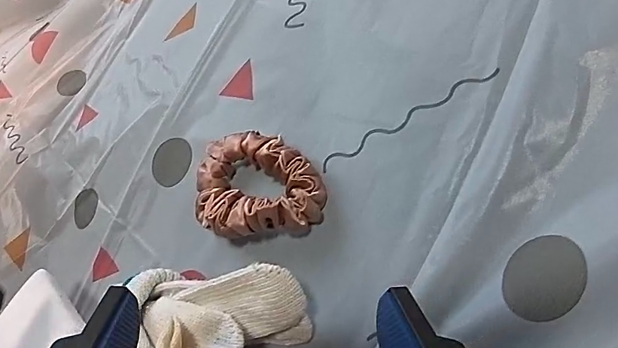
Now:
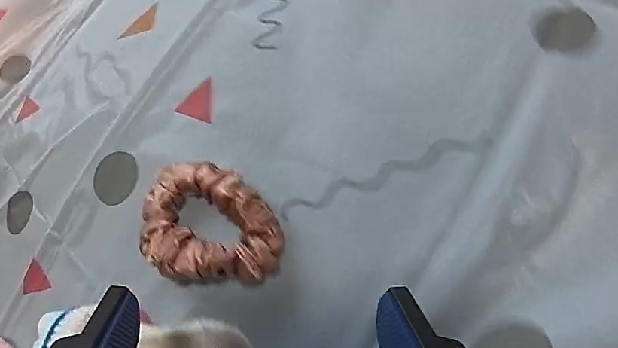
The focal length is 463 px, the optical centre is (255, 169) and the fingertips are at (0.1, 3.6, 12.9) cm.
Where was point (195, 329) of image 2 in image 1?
[249, 274]
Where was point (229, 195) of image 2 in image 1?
[271, 154]
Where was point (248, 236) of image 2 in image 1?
[292, 188]
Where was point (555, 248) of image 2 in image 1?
[574, 160]
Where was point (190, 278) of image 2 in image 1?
[242, 234]
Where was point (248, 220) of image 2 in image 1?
[290, 174]
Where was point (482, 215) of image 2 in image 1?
[501, 140]
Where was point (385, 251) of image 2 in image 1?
[417, 186]
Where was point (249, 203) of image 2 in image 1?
[290, 159]
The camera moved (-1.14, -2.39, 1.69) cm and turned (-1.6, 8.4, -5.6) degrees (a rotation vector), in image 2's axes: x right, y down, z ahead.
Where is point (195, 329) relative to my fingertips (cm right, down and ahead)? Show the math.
Same point in image 1: (249, 274)
Lens distortion: too large to triangulate
Estimated depth ≈ 15.7 cm
Right of the camera ≈ -2.1 cm
Down from the camera ≈ 5.7 cm
From the fingertips = (right, down, depth) - fingertips = (-2.1, 5.7, 15.7) - (0.1, 3.6, 12.9) = (-2.2, 2.1, 2.8) cm
Between the fingers? no
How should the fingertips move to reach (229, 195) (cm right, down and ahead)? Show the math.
Same point in image 1: (271, 154)
Lens distortion: small
With the camera's turn undone = (271, 154) rotated by (1.6, -8.4, 5.6) degrees = (205, 139)
Disparity in y = 139 - 195 = -56 px
Pixels from centre = 139 - 169 = -30 px
Depth = (focal length × move down - pixels from centre × move ahead) / disparity = (463 × (-2.39) - (-30) × 1.69) / (-56) = (-1106.57 - (-50.7)) / (-56) = -1055.87 / (-56) = 18.9 cm
Right of the camera = (x - centre x) × depth / focal length = (229 - 255) × 18.9 / 463 = -1.1 cm
Down from the camera = (y - centre y) × depth / focal length = (195 - 169) × 18.9 / 463 = 1.1 cm
From the fingertips = (right, down, depth) - fingertips = (-1.1, 1.1, 18.9) - (0.1, 3.6, 12.9) = (-1.2, -2.5, 6.0) cm
Between the fingers? no
